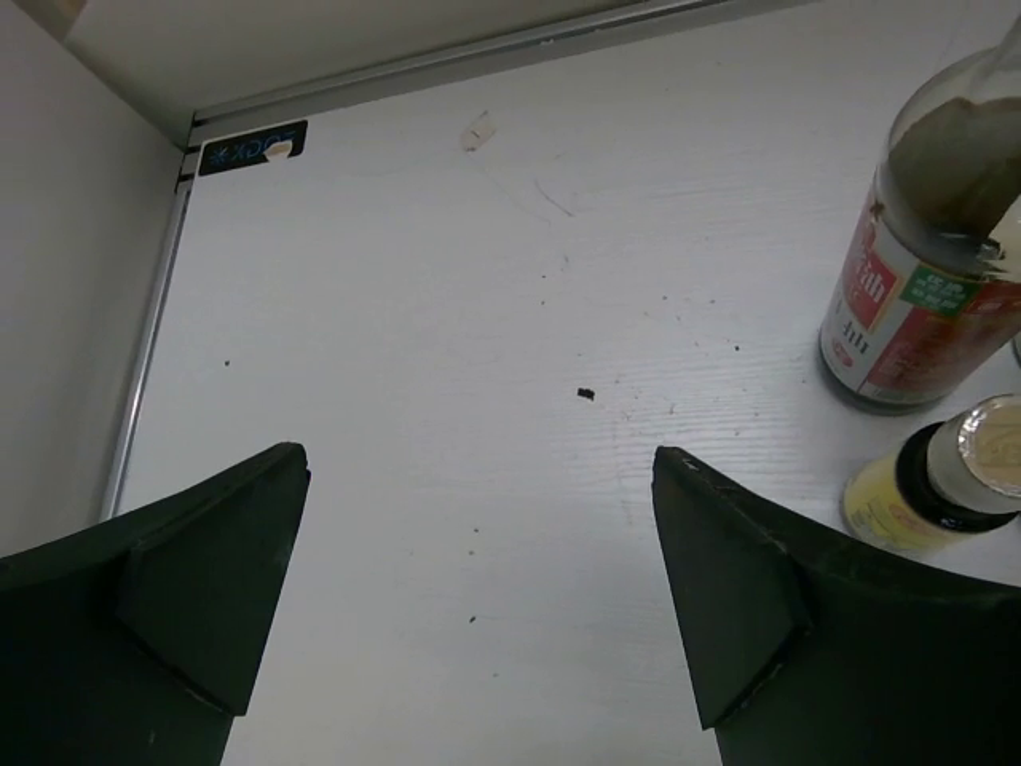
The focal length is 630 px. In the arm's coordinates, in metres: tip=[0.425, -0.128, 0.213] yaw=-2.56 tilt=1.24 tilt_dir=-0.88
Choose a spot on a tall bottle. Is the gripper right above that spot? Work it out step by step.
Tall bottle: at (927, 299)
Spot straight below the gripper: (608, 541)
Gap right in the picture ≈ 0.123 m
Gap up in the picture ≈ 0.057 m
Picture right, in the arm's axes = (cos(yaw), sin(yaw)) = (cos(-2.56), sin(-2.56)) = (-0.836, -0.549)
Picture up, in the arm's axes = (-sin(yaw), cos(yaw)) = (0.549, -0.836)
Move = gap right · picture right + gap up · picture up = 0.123 · (-0.836, -0.549) + 0.057 · (0.549, -0.836) = (-0.072, -0.115) m
Target = tip + move = (0.425, -0.128) + (-0.072, -0.115) = (0.353, -0.243) m
Distance to move = √((-0.072)² + (-0.115)²) = 0.136 m
Lined up (within 0.02 m)? 0.136 ≥ 0.02, so no
